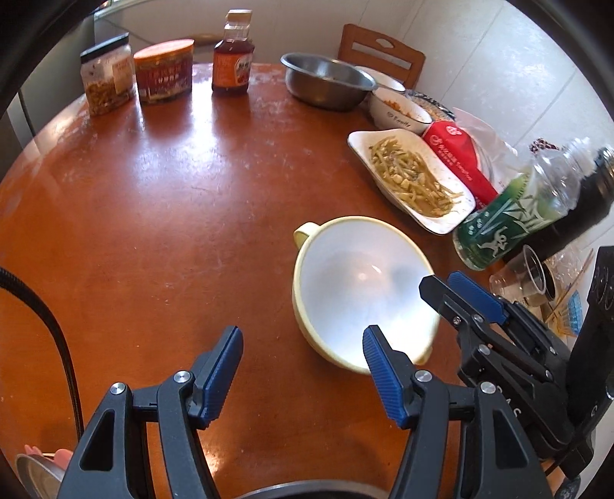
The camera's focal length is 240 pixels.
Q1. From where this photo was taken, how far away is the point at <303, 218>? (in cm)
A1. 21.6

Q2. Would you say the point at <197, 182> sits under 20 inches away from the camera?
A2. yes

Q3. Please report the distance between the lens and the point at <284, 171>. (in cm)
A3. 23.7

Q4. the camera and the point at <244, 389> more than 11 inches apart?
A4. no

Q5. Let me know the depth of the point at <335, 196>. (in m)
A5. 0.239

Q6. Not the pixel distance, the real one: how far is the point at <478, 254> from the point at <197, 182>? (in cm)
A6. 32.0

